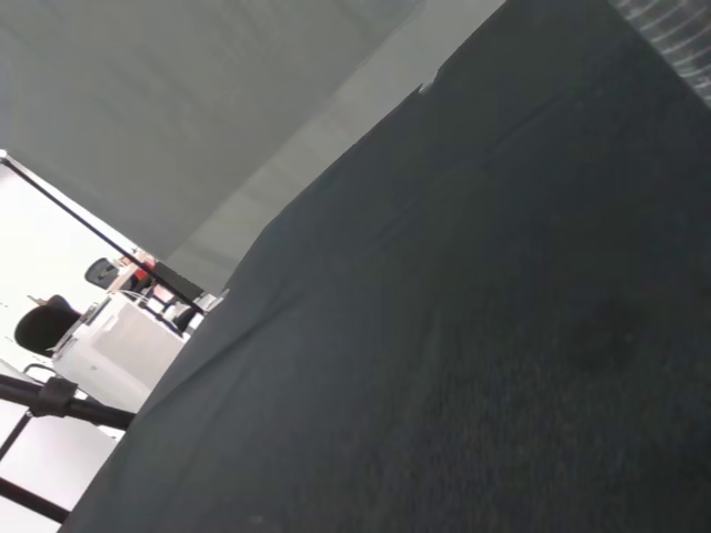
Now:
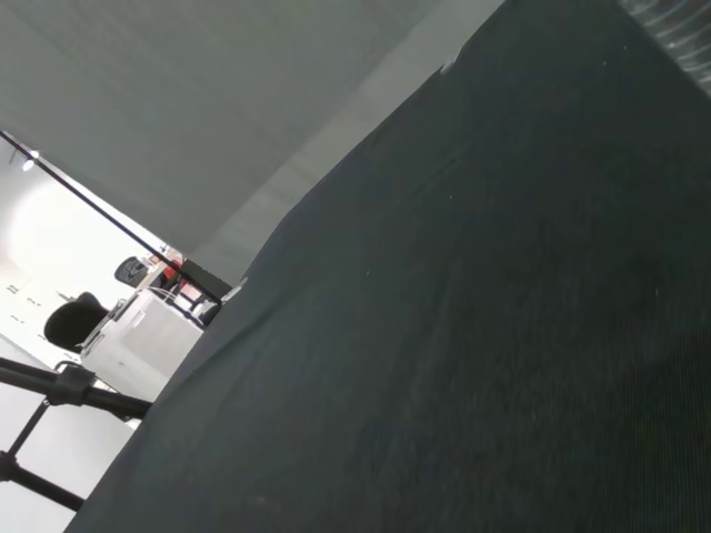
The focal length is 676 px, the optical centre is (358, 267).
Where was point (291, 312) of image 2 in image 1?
[278, 329]
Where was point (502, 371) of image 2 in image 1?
[490, 404]
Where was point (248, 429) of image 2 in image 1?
[241, 446]
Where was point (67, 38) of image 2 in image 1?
[40, 41]
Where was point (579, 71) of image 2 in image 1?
[555, 109]
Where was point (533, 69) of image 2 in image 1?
[511, 101]
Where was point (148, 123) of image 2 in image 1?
[122, 127]
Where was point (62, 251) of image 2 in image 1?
[31, 252]
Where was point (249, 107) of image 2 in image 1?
[225, 111]
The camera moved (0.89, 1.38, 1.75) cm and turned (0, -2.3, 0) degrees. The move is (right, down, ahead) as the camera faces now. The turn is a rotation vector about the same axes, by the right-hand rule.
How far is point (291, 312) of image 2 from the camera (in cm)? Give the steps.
Match in image 1: (278, 329)
Lens distortion: small
Without the rotation = (278, 329) rotated by (0, 2.3, 0) degrees = (305, 329)
Disparity in y = 329 - 312 = 17 px
Pixels from centre = 329 - 267 = 62 px
Depth = (focal length · move down - pixels from centre · move ahead) / disparity = (676 · 1.38 - 62 · 1.75) / 17 = (932.88 - 108.5) / 17 = 824.38 / 17 = 48.5 cm
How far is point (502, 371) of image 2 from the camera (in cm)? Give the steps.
Match in image 1: (490, 404)
Lens distortion: small
Without the rotation = (490, 404) rotated by (0, 2.3, 0) degrees = (518, 405)
Disparity in y = 405 - 371 = 34 px
Pixels from centre = 405 - 267 = 138 px
Depth = (focal length · move down - pixels from centre · move ahead) / disparity = (676 · 1.38 - 138 · 1.75) / 34 = (932.88 - 241.5) / 34 = 691.38 / 34 = 20.3 cm
